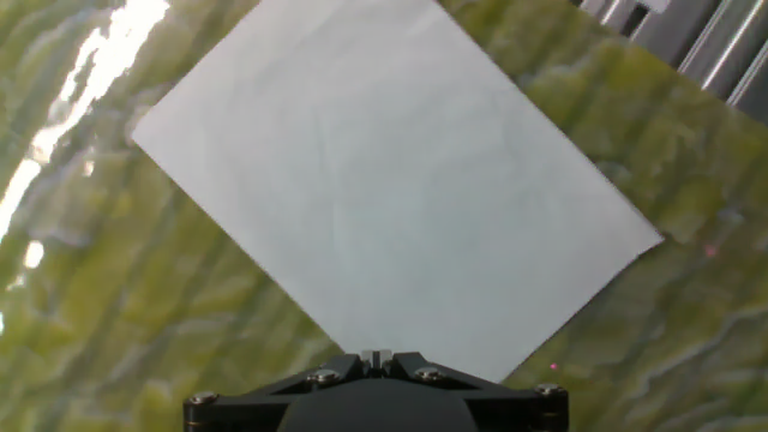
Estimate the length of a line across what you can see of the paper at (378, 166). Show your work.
True size ~ 29.8 cm
Edge pixels: (239, 24), (546, 337)
Size in the image = sqrt((546 - 239)**2 + (337 - 24)**2) = 438 px
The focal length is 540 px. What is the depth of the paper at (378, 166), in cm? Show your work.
Distance from the camera = focal length * true size / size in the image = 540 * 29.8 / 438 = 36.7 cm
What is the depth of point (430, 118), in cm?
36.6
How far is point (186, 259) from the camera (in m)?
0.38
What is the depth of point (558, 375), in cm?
37.3
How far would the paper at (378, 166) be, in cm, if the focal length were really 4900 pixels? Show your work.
Distance from the camera = focal length * true size / size in the image = 4900 * 29.8 / 438 = 333.4 cm
